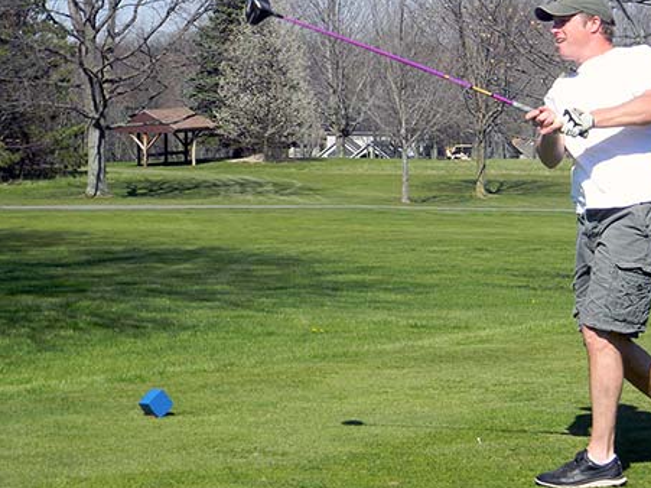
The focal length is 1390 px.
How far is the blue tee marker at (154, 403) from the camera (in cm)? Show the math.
Opposite edges: (138, 403), (173, 403)
True size parallel to the image plane ≈ 20.8 cm
Size in pixels = 173 − 138 = 35 px
Distance = focal length × true size ÷ size in pixels = 1390 × 20.8 ÷ 35 = 826.1 cm
